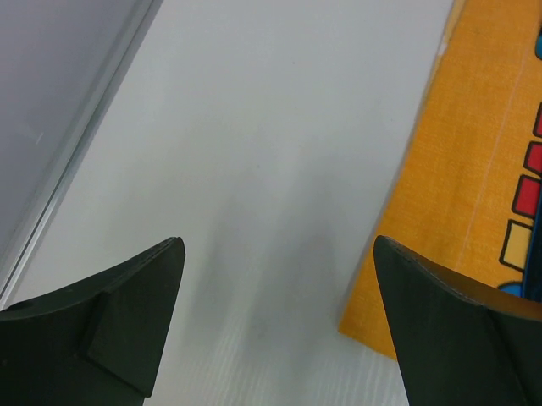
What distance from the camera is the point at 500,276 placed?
0.18 m

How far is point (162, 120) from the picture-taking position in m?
0.25

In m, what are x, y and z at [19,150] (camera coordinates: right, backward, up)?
(-0.213, -0.271, 0.044)

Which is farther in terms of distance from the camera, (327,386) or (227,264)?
(227,264)

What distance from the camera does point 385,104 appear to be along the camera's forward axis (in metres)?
0.23

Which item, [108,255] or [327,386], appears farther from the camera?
[108,255]

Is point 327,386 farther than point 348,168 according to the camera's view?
No

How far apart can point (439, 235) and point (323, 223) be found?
68 millimetres

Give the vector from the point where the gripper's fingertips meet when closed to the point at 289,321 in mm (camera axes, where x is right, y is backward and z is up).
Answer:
(7, -45, -51)

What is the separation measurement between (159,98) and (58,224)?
0.12 metres

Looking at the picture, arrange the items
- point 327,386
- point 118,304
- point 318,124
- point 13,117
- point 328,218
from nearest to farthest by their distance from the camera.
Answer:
point 118,304 < point 327,386 < point 328,218 < point 318,124 < point 13,117

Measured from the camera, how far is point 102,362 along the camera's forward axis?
3.29 inches

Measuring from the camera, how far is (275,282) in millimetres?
203

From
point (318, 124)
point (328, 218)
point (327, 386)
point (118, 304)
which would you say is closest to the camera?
point (118, 304)

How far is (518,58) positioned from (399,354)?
214mm

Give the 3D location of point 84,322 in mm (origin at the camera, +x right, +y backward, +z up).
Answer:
(-44, -76, -28)

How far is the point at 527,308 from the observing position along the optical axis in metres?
0.07

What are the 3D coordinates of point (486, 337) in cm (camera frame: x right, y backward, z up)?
(4.4, -6.8, -2.8)

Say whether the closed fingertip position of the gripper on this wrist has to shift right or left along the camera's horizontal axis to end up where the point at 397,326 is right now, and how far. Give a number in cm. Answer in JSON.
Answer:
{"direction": "right", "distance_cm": 4.4}

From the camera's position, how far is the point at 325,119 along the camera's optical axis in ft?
0.75

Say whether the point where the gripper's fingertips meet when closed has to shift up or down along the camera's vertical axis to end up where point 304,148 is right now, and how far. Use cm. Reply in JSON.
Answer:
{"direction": "up", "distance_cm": 5.7}

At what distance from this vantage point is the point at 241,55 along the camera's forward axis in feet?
0.85

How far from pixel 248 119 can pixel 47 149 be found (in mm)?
181

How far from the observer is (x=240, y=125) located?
240 mm

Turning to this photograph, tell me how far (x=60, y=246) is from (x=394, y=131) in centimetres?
24.8

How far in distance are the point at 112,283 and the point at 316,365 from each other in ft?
0.44

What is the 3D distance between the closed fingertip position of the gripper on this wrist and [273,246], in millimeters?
61
